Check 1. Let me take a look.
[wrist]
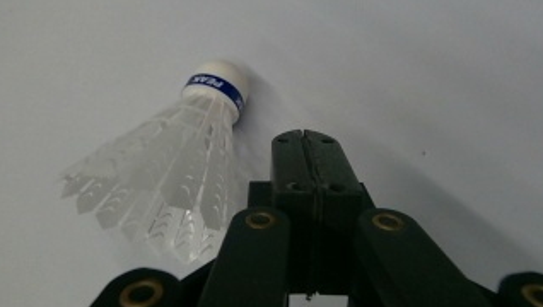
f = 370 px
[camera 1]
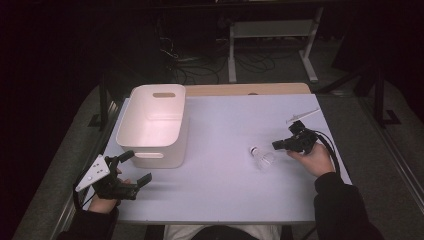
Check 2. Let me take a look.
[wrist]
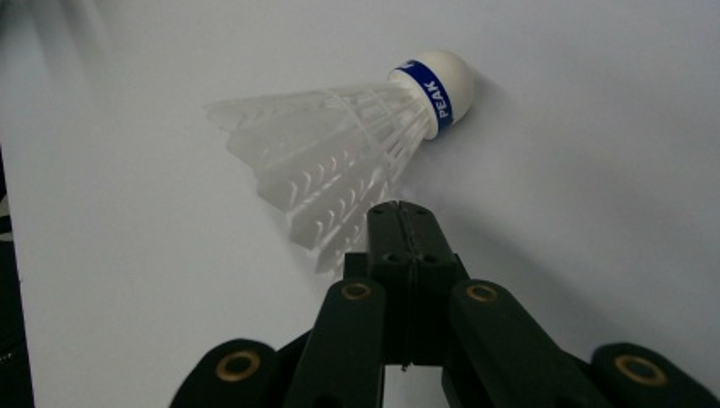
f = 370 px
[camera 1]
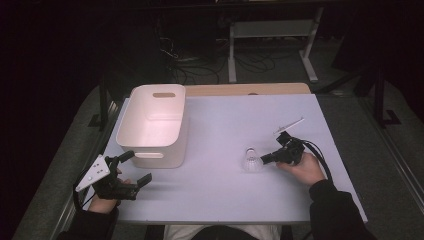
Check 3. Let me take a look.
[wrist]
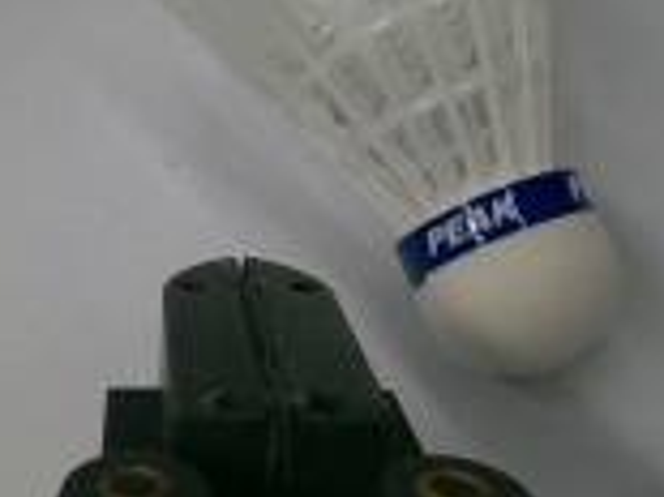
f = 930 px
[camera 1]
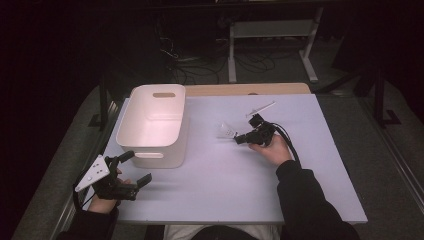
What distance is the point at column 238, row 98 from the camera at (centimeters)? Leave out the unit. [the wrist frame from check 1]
14.5

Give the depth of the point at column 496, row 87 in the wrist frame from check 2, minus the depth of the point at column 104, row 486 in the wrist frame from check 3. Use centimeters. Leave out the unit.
5.7

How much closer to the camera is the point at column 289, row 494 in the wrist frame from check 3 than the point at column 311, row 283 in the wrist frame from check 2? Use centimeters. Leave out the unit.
4.6

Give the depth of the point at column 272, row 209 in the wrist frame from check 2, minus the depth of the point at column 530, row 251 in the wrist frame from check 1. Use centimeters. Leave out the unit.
2.4

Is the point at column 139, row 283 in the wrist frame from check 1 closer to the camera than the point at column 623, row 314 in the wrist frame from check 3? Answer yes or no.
yes

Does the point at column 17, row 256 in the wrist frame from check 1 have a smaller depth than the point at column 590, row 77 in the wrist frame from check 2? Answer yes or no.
no

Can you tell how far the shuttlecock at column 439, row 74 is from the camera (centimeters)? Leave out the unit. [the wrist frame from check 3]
11.0

